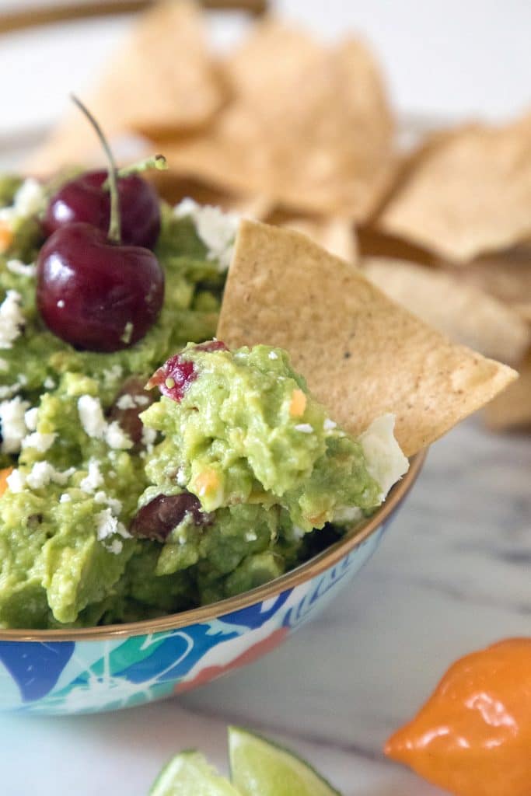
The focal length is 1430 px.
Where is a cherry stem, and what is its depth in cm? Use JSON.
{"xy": [110, 175], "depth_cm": 27.5}
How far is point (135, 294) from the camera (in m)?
0.271
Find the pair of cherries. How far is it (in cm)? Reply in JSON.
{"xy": [101, 261], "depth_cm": 27.1}
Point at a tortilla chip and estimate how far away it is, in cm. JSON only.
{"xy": [351, 338], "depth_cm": 28.3}
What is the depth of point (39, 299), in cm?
27.7
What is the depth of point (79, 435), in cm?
26.6
